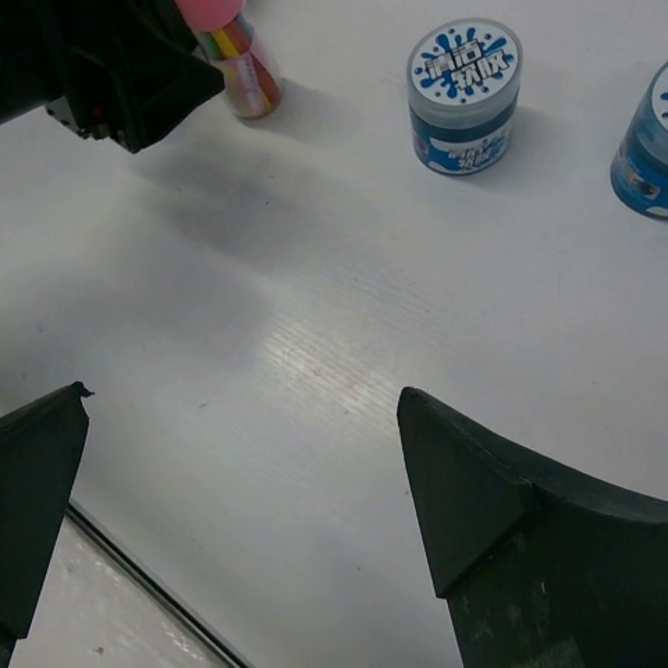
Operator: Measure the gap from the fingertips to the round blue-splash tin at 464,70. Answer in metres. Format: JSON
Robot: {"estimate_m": 0.263}
